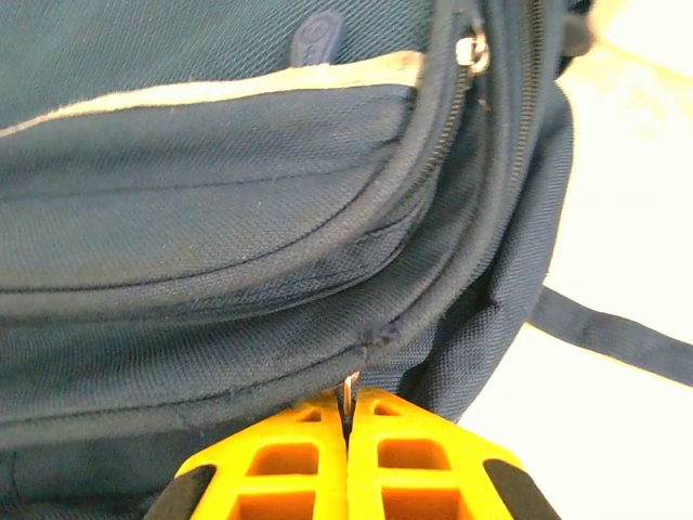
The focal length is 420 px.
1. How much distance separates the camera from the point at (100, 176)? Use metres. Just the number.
0.121
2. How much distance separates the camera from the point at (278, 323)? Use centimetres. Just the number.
10.7
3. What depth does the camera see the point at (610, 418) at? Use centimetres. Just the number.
20.7
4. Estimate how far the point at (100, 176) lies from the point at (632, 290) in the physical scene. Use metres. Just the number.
0.260
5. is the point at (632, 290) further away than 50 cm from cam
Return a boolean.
False
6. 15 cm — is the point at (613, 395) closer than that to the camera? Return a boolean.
False
